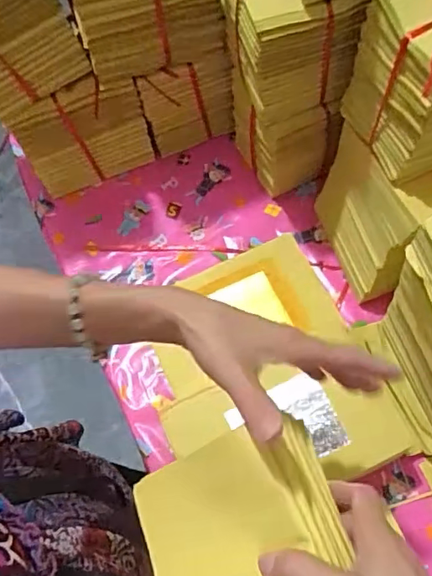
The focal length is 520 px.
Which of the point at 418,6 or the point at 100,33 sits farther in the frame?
the point at 100,33

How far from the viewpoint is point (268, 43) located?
0.540m

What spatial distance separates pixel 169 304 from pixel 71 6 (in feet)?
1.384

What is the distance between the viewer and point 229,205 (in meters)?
0.765

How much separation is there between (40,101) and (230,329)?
1.540ft

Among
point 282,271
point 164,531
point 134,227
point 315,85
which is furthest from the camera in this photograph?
point 134,227

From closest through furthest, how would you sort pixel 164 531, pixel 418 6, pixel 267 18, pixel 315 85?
pixel 164 531
pixel 418 6
pixel 267 18
pixel 315 85

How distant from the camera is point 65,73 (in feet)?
2.168

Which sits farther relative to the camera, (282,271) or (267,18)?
(282,271)

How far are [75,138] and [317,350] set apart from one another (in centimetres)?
50.9

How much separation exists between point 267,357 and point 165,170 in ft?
1.690

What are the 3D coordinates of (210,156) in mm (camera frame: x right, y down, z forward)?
(-4, -184, 793)

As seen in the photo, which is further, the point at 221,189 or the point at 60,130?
the point at 221,189

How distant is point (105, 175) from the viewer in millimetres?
779

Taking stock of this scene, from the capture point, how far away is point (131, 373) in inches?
25.87

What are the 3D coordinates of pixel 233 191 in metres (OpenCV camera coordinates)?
(0.028, -0.134, 0.779)

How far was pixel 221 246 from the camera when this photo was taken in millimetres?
735

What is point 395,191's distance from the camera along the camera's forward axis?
55.5 centimetres

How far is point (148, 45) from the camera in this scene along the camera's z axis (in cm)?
66.0

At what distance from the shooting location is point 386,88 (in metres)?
0.512

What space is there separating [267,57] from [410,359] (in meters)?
0.345

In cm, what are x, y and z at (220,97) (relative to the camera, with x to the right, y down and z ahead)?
(0.9, -25.1, 75.1)

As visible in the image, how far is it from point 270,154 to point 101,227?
25.9 cm
